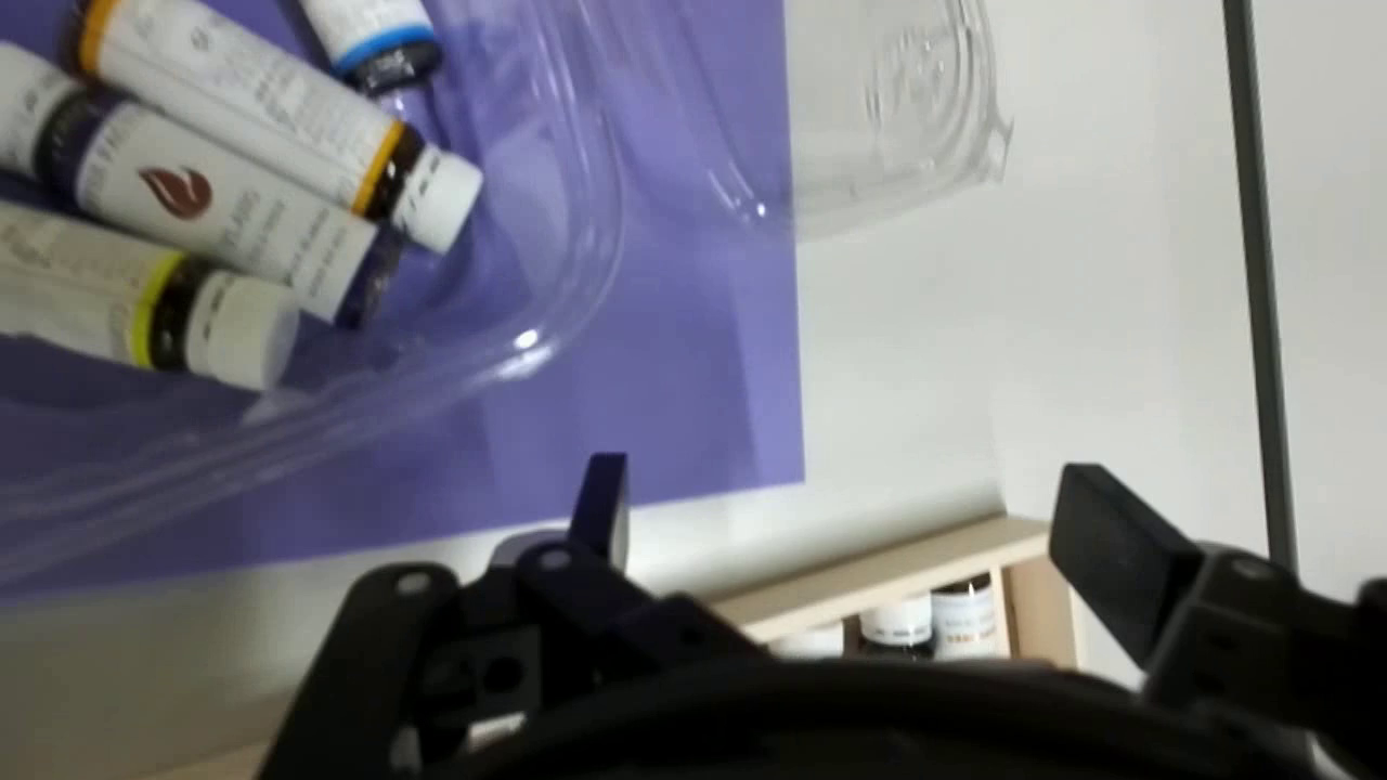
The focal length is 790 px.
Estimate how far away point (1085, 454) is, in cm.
30.1
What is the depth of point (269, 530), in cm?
18.5
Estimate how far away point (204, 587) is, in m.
0.180
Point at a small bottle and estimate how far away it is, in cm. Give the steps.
Position in the image: (377, 36)
Opposite edges: (324, 47), (440, 47)
Apparent size = 440 - 324 = 116 px
Real size ~ 2.4 cm
Depth = focal length * real size / apparent size = 790 * 2.4 / 116 = 16.3 cm
